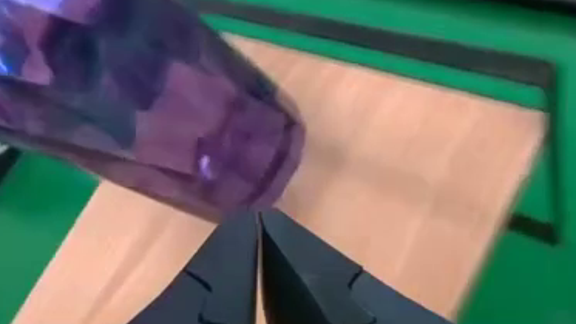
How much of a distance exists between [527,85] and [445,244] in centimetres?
21.5

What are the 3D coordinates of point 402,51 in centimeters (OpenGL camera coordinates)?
(9.1, 9.0, -42.1)

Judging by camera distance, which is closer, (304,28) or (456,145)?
(456,145)

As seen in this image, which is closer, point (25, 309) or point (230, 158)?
point (230, 158)

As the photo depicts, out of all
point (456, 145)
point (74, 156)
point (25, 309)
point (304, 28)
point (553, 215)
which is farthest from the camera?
point (304, 28)

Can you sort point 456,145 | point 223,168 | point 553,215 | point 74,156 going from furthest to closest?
point 553,215
point 456,145
point 223,168
point 74,156

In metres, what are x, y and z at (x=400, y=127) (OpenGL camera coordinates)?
(0.047, 0.015, -0.224)

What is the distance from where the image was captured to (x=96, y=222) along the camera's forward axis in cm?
27.4

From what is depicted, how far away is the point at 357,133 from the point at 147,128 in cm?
10.3

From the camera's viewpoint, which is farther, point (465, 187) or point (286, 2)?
point (286, 2)

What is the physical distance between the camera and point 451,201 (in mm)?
202

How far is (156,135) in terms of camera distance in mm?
166

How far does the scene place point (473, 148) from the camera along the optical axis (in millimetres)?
208

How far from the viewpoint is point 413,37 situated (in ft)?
1.387

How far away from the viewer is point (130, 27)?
14.8cm

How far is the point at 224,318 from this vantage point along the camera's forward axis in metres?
0.062

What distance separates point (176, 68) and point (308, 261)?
101 millimetres

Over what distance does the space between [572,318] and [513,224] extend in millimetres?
60

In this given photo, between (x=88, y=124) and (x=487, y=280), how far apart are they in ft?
0.874

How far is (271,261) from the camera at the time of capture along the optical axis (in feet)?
0.301

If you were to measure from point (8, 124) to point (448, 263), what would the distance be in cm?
15.9

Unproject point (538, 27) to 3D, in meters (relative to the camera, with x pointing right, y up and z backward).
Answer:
(0.177, 0.097, -0.382)

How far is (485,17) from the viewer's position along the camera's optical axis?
402mm
